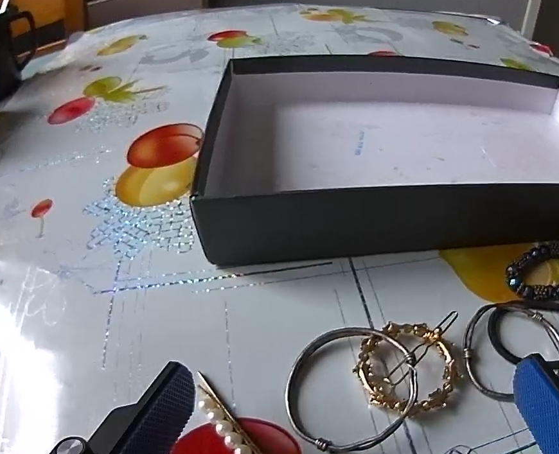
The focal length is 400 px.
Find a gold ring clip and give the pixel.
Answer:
(408, 371)

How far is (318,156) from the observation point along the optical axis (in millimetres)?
242

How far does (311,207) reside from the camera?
0.159 meters

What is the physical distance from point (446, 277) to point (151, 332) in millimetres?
134

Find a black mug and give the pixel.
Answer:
(8, 41)

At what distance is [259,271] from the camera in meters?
0.180

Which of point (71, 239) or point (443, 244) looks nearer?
point (443, 244)

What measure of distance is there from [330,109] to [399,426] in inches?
9.06

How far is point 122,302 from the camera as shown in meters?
0.171

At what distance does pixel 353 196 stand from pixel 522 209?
0.280ft

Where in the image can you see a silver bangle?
[347, 397]

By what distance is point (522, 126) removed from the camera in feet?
0.894

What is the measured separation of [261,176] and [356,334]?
0.114 m

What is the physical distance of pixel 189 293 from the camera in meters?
0.173

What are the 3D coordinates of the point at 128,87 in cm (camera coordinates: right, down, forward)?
(-15.7, -14.1, 36.5)

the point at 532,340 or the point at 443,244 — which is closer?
the point at 532,340

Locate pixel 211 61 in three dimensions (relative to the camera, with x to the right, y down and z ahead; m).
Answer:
(-0.078, -0.175, 0.396)

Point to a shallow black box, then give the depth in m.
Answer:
(437, 219), 0.166 m

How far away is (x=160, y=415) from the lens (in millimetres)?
91

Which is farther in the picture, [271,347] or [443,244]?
[443,244]

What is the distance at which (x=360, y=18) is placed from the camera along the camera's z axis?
1.736 feet
